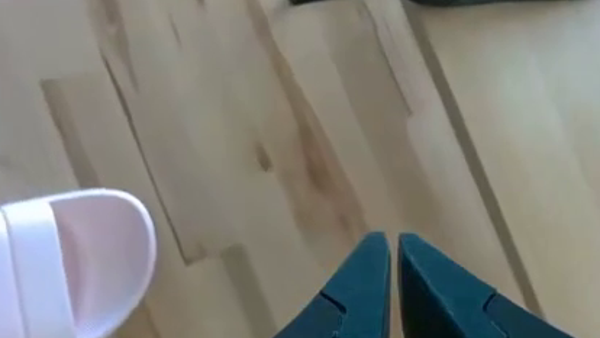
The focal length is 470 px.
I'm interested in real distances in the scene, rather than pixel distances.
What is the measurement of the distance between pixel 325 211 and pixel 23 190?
209 mm

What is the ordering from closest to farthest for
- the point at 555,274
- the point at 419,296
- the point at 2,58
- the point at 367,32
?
the point at 419,296 < the point at 555,274 < the point at 2,58 < the point at 367,32

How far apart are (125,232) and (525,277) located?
25.1cm

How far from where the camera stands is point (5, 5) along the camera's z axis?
34.8 cm

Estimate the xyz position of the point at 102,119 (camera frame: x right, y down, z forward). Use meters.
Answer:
(-0.137, -0.035, 0.351)

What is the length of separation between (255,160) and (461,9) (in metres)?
0.19

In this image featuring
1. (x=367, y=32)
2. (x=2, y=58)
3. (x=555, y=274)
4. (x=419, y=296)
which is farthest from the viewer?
(x=367, y=32)

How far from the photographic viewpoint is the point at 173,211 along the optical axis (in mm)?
353

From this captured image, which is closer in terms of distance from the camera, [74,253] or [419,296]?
[419,296]

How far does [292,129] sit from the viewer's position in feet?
1.29

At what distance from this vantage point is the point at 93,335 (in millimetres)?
301

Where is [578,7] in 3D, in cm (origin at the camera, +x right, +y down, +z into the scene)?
(20.7, -12.0, 32.6)

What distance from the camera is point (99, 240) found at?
1.047 feet

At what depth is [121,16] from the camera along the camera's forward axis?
0.37 m

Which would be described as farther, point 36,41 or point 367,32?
point 367,32

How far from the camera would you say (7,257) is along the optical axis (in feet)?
0.89

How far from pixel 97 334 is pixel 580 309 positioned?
0.972 feet

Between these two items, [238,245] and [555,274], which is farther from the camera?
[238,245]

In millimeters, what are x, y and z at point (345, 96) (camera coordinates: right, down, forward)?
(42, -64, 417)

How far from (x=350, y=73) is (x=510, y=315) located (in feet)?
1.23

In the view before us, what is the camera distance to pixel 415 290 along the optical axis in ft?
0.29

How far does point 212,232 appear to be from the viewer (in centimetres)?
35.8

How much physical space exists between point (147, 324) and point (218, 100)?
17.0 cm
